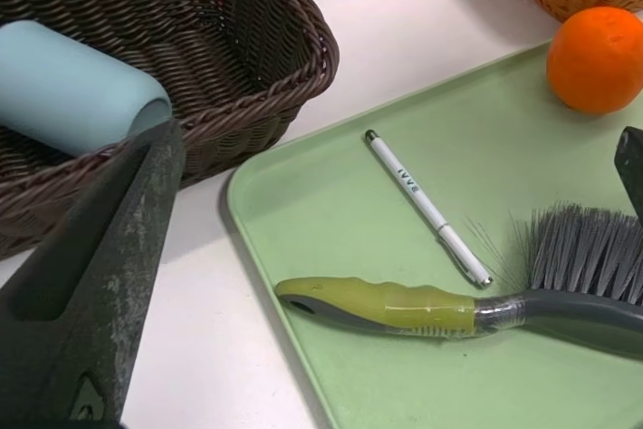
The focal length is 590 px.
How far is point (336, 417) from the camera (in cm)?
32.2
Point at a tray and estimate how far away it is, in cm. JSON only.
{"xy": [514, 398], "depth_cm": 33.2}
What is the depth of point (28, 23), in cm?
37.4
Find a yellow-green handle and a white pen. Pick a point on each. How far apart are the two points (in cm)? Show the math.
Yellow-green handle: at (394, 307), depth ≈ 33.1 cm
White pen: at (475, 271), depth ≈ 36.7 cm
Offset in the image plane ≈ 5.5 cm
Depth offset = 36.7 - 33.1 = 3.6 cm
Total distance = √(offset in the image plane² + depth offset²) = √(5.5² + 3.6²) = 6.6 cm
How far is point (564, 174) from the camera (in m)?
0.42
